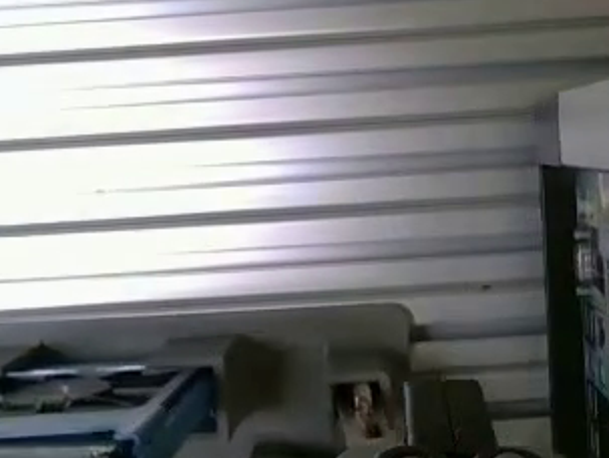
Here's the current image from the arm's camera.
**camera to the spot at pixel (87, 394) distance pls
a. 315 mm b. 589 mm**
a

**What's the range from the camera to the spot at pixel (11, 143)?
a. 665 mm b. 381 mm**
b

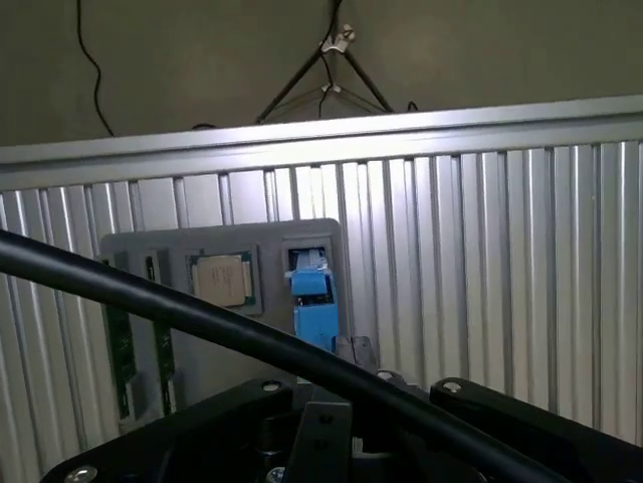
**camera to the spot at pixel (67, 157) distance pls
a. 1218 mm b. 335 mm c. 639 mm**
b

**What's the range from the camera to the spot at pixel (442, 397)?
a. 51 mm b. 103 mm**
b

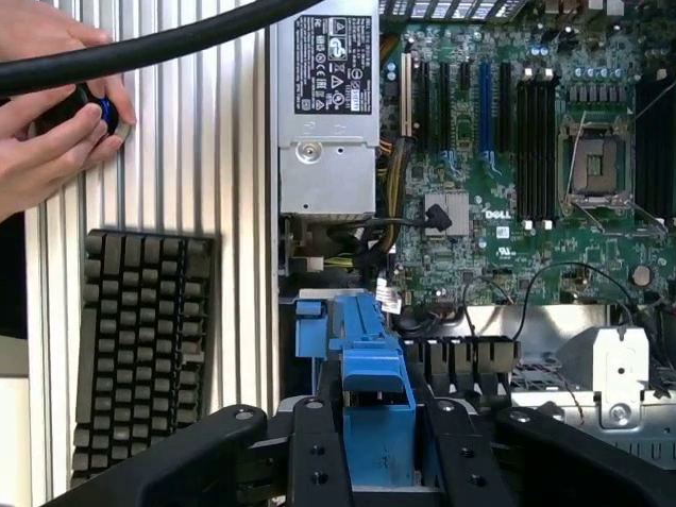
**camera to the spot at pixel (205, 231) distance pls
a. 1255 mm b. 440 mm c. 2120 mm d. 743 mm**
b

**What's the range from the camera to the spot at pixel (371, 192)?
a. 1585 mm b. 494 mm c. 885 mm d. 276 mm**
d

